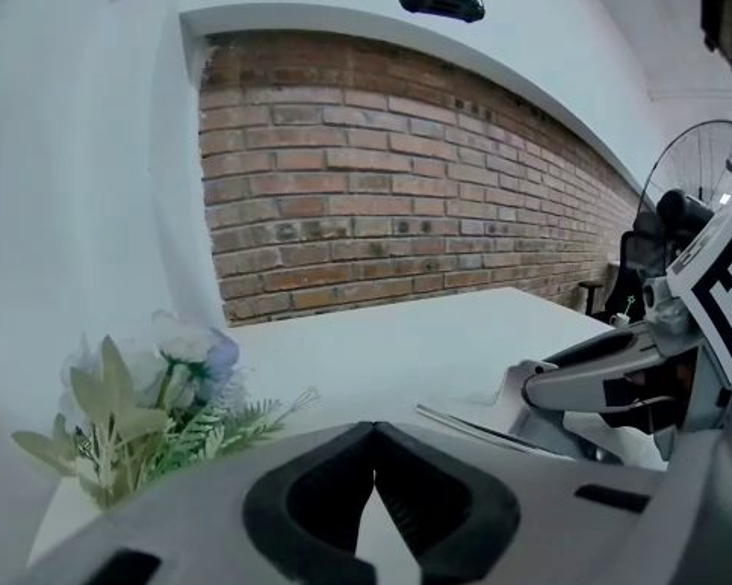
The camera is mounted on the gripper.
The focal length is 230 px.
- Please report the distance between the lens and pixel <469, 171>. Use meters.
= 0.677
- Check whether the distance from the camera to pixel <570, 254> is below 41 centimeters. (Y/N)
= N
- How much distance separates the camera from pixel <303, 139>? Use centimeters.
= 50.2
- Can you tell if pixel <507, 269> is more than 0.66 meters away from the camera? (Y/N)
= Y
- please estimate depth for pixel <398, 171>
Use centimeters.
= 60.3
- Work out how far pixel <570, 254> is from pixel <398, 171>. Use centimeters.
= 113.9
